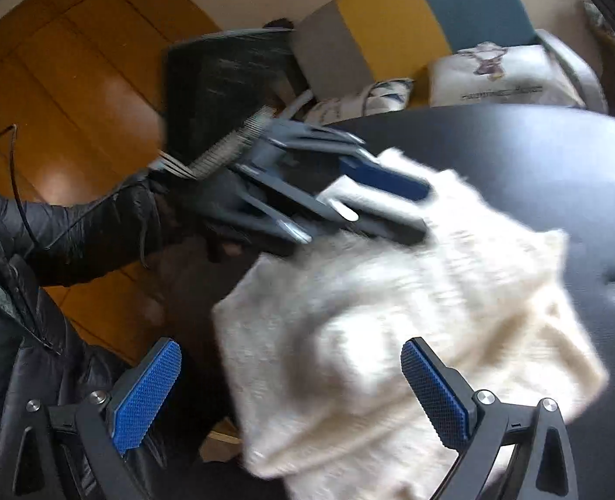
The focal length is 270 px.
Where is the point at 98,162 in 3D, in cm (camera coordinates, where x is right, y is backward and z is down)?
(-101.3, -97.1, -45.3)

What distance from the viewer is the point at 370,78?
938 millimetres

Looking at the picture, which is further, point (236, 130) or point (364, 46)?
point (364, 46)

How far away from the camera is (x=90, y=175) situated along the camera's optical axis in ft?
3.092

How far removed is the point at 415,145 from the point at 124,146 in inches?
53.32

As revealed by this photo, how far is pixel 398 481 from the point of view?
11.1 cm

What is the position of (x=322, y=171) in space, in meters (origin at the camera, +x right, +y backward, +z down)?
(0.011, -0.181, -0.055)

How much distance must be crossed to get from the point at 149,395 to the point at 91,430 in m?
0.033

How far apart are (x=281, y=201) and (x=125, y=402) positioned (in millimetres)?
125

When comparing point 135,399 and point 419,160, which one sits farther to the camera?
point 419,160

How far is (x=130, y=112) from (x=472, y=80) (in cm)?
151.3

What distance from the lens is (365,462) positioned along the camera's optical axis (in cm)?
12.9

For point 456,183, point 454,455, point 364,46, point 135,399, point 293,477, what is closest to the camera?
point 135,399

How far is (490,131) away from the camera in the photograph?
262 mm

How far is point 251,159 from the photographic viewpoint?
157 millimetres

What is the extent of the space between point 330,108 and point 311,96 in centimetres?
36.2

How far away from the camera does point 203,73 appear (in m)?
0.089

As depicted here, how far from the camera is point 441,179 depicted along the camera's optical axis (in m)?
0.259

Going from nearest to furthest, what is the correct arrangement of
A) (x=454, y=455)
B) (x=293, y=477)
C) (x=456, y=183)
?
(x=454, y=455) < (x=293, y=477) < (x=456, y=183)

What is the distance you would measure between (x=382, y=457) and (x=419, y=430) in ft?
0.094

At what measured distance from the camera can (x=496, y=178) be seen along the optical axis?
8.58 inches

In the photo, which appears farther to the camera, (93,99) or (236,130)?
(93,99)

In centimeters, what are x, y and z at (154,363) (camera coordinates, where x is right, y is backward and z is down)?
(-5.6, -8.1, 4.2)
